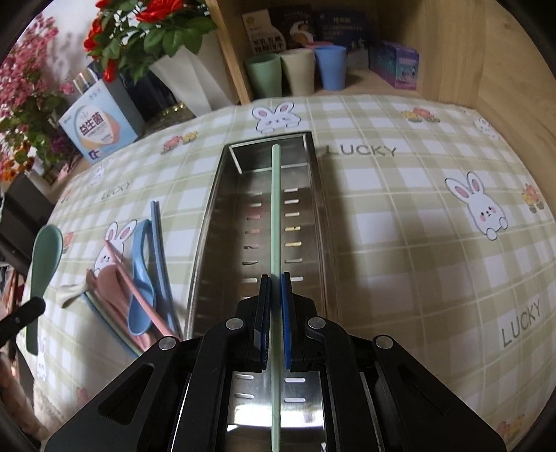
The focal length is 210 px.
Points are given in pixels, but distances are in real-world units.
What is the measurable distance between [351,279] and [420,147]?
0.21 meters

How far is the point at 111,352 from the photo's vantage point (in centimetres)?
15.5

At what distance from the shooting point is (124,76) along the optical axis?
0.39 metres

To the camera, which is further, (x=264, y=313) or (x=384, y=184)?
(x=384, y=184)

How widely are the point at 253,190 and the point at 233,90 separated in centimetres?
30.1

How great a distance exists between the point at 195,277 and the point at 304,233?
0.325ft

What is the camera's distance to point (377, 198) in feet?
0.64

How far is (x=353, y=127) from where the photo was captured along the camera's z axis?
0.874ft

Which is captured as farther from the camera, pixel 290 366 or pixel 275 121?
pixel 275 121

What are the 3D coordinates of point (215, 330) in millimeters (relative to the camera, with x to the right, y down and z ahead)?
(-22, 37, 73)

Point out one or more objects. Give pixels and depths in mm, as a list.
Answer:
- steel tray (208,222): 166 mm

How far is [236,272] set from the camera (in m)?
0.18

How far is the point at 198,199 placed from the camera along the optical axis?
0.24 m

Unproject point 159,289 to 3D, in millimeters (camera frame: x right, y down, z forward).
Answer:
(-113, 57, 185)

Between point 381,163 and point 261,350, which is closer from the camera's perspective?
point 261,350

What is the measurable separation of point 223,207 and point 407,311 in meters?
0.18

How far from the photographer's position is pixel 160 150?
0.35 metres

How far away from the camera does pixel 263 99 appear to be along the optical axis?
1.172 feet
